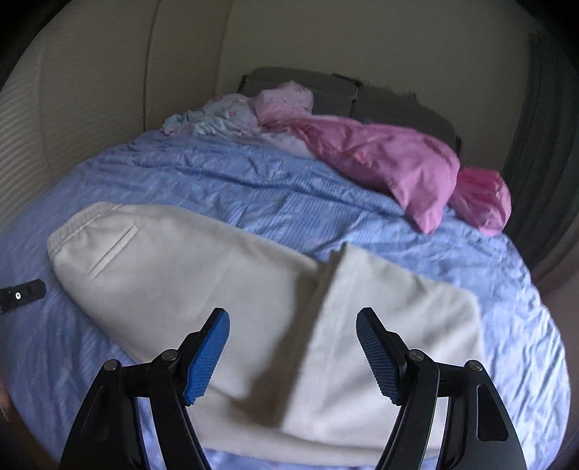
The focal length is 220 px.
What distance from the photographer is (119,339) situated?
0.558ft

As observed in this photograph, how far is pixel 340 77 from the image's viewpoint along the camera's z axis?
55.43 inches

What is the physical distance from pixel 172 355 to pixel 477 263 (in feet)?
1.98

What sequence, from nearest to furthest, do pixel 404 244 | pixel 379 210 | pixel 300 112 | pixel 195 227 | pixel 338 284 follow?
pixel 338 284 → pixel 195 227 → pixel 404 244 → pixel 379 210 → pixel 300 112

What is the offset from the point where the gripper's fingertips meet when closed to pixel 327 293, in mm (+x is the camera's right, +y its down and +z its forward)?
(38, 14, 114)

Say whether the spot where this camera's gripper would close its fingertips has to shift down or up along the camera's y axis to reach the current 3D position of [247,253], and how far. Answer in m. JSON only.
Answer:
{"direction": "up", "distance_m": 0.030}

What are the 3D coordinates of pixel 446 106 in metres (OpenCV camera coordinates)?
(1.336, -1.238, 1.292)

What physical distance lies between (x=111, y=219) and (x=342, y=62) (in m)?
2.00

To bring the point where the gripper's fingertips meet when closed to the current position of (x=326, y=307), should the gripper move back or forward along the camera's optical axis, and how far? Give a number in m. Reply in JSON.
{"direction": "forward", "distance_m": 0.103}

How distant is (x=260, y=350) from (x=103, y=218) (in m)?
0.28

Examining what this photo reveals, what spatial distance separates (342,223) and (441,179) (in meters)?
0.34

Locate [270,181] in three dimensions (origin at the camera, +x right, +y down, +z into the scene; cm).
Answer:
(-4.8, -14.4, 46.4)

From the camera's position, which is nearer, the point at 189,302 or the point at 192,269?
the point at 189,302

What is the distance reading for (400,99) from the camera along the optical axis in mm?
1336

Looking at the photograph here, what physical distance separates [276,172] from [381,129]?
0.37 meters

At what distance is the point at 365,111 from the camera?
54.29 inches

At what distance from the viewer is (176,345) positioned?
18.0 cm

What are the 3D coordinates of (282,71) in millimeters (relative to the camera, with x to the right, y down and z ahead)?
(-86, -1446, 1392)

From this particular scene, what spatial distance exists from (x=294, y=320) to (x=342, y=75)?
198.8 centimetres

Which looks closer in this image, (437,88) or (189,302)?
(189,302)

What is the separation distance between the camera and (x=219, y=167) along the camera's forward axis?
1.539 feet

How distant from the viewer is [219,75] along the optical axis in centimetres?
162.3

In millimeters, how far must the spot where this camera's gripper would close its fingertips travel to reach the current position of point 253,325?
115

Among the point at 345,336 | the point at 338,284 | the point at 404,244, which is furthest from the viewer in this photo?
the point at 404,244

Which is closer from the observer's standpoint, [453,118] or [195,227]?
[195,227]

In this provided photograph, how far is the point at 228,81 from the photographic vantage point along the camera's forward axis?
64.79 inches

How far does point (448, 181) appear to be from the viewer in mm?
493
